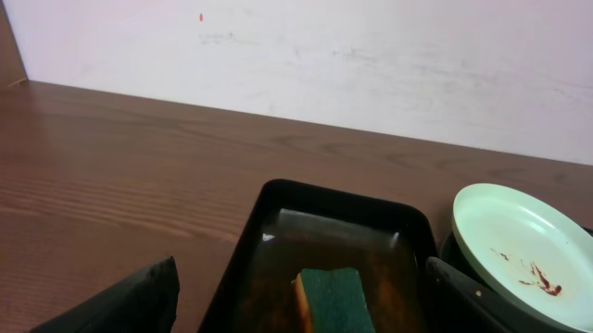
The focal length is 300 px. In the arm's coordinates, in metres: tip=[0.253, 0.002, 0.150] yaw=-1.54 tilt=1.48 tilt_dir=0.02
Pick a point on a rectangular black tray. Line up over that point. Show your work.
Rectangular black tray: at (320, 228)
Spot straight below the gripper: below the picture
Gap right in the picture ≈ 0.049 m
Gap up in the picture ≈ 0.201 m
Picture right, in the arm's axes = (cos(yaw), sin(yaw)) = (cos(-1.54), sin(-1.54)) = (0.031, -1.000)
Picture up, in the arm's axes = (-sin(yaw), cos(yaw)) = (1.000, 0.031)
Move = gap right × picture right + gap up × picture up = 0.049 × (0.031, -1.000) + 0.201 × (1.000, 0.031) = (0.203, -0.043) m
Target = tip + move = (0.253, 0.002) + (0.203, -0.043) = (0.456, -0.041) m
Distance to move = √(0.203² + (-0.043)²) = 0.208 m
Lined up before moving (within 0.02 m)? 0.208 ≥ 0.02, so no
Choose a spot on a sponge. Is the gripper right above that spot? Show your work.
Sponge: at (330, 294)
Spot straight below the gripper: below the picture
Gap right in the picture ≈ 0.046 m
Gap up in the picture ≈ 0.088 m
Picture right, in the arm's axes = (cos(yaw), sin(yaw)) = (cos(-1.54), sin(-1.54)) = (0.031, -1.000)
Picture up, in the arm's axes = (-sin(yaw), cos(yaw)) = (1.000, 0.031)
Move = gap right × picture right + gap up × picture up = 0.046 × (0.031, -1.000) + 0.088 × (1.000, 0.031) = (0.089, -0.043) m
Target = tip + move = (0.253, 0.002) + (0.089, -0.043) = (0.342, -0.041) m
Distance to move = √(0.089² + (-0.043)²) = 0.099 m
Lined up (within 0.02 m)? 0.099 ≥ 0.02, so no
